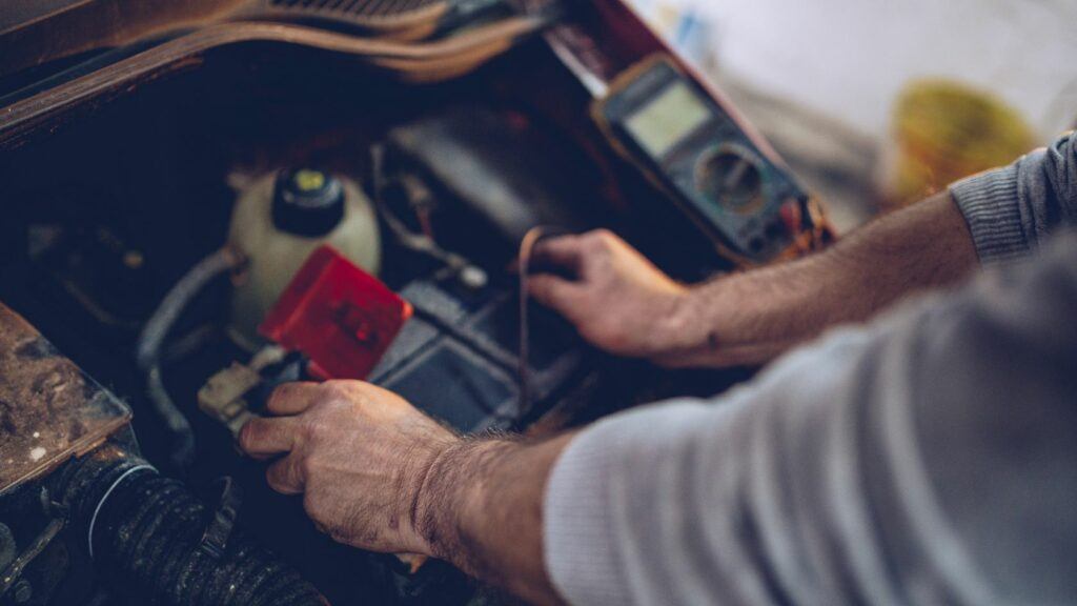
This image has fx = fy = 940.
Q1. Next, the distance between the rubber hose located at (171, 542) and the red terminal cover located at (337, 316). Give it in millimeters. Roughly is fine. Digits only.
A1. 209

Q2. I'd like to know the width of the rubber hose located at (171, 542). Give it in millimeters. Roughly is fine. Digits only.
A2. 80

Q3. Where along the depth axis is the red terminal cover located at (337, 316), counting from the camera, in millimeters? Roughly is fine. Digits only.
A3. 757

